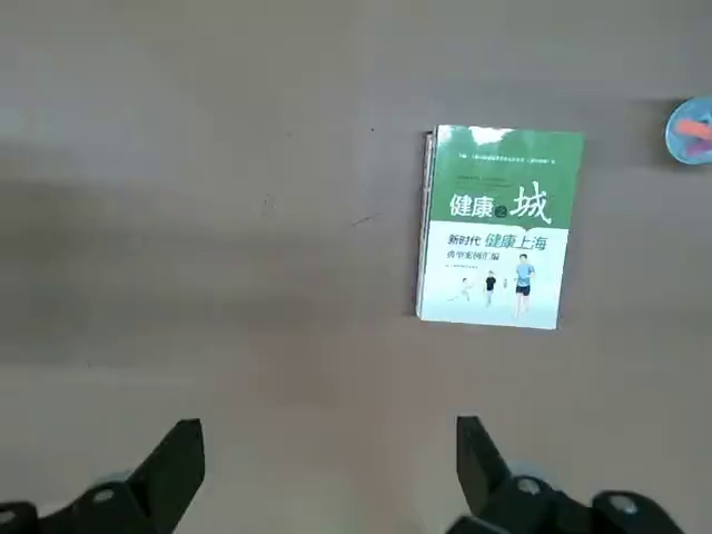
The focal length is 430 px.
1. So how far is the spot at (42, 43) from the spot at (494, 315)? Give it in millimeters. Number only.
652
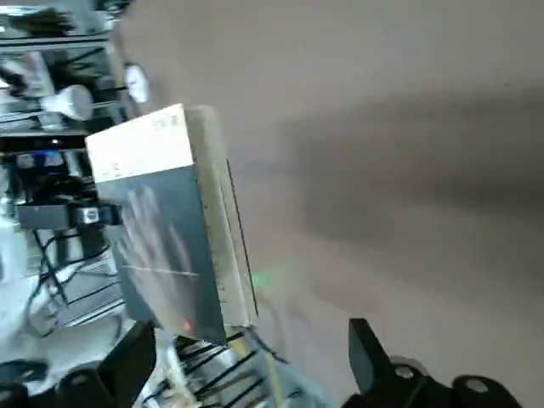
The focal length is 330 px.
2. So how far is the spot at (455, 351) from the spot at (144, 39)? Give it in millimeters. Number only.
1259
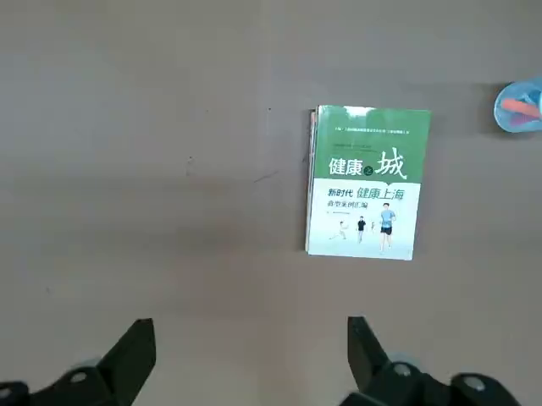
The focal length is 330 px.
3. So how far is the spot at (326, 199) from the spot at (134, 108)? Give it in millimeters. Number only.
349
